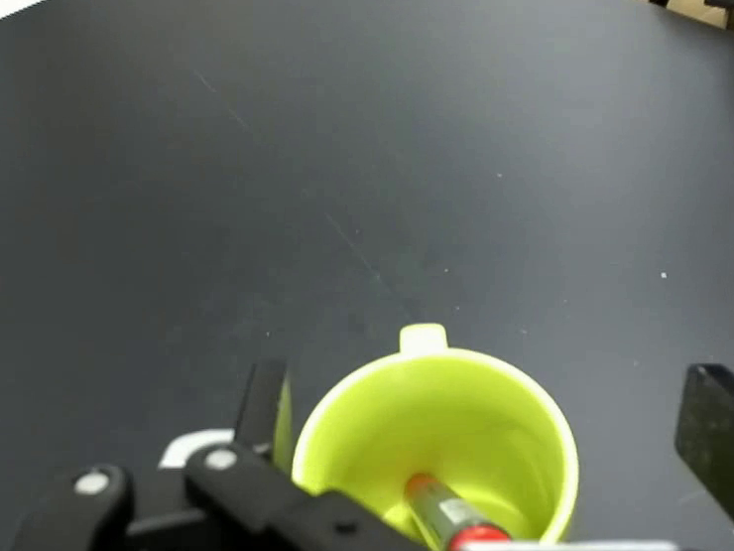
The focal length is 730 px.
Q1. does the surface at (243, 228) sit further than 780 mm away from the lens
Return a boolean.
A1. false

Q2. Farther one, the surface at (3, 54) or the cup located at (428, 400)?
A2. the surface at (3, 54)

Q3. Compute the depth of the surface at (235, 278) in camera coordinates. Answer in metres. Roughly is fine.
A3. 0.43 m

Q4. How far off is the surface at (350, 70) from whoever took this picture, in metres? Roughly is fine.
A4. 0.57 m

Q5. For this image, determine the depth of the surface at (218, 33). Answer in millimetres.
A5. 656 mm

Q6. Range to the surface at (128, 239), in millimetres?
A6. 475 mm

